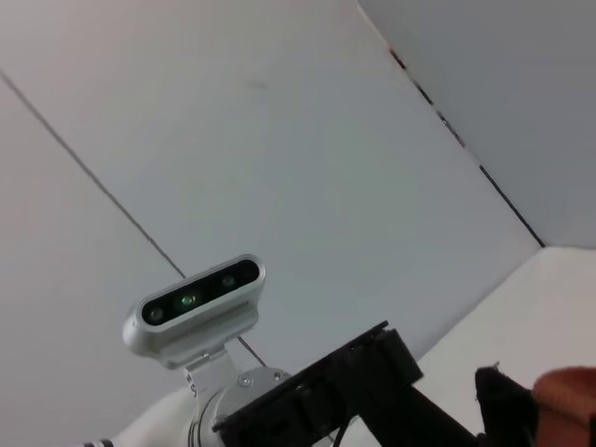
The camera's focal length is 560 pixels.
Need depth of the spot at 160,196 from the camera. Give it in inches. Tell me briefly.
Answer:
The spot at 160,196 sits 28.8 in from the camera.
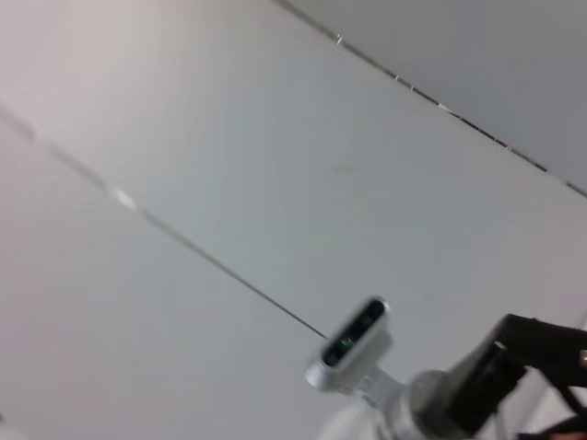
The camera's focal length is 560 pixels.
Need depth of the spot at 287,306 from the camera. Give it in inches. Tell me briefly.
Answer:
The spot at 287,306 sits 34.3 in from the camera.
